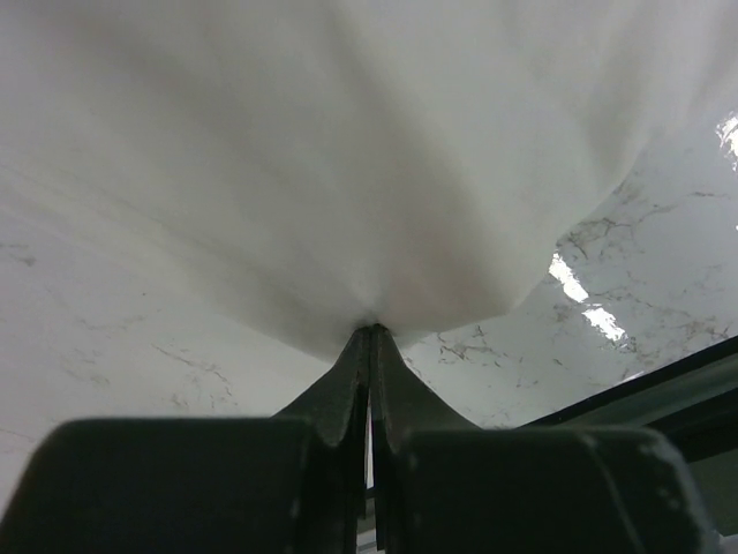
Tell me the distance from the camera to the point at x=443, y=128. Use a full sentence. -> Along the camera's viewing axis, the point at x=443, y=128 is 10.6 cm out.
Estimate how far the point at x=122, y=59 lies from the point at x=307, y=83 in the physical scene. Use a full sentence. -> From the point at x=307, y=83 to the point at x=122, y=59 it is 4.1 cm.
Depth ordering question: the point at x=601, y=346 in front of the point at x=122, y=59 relative to the camera? (Y/N) -> N.
From the camera's point of view, is the point at x=482, y=394 more than 11 cm away? (Y/N) -> Y.
Given the point at x=74, y=374 and the point at x=343, y=187, return the one closer to the camera. Use a full sentence. -> When the point at x=74, y=374 and the point at x=343, y=187 are compared by distance to the camera, the closer is the point at x=343, y=187.
What depth does the camera see the point at x=307, y=83 at? Use a full sentence. -> Along the camera's viewing axis, the point at x=307, y=83 is 10.1 cm out.
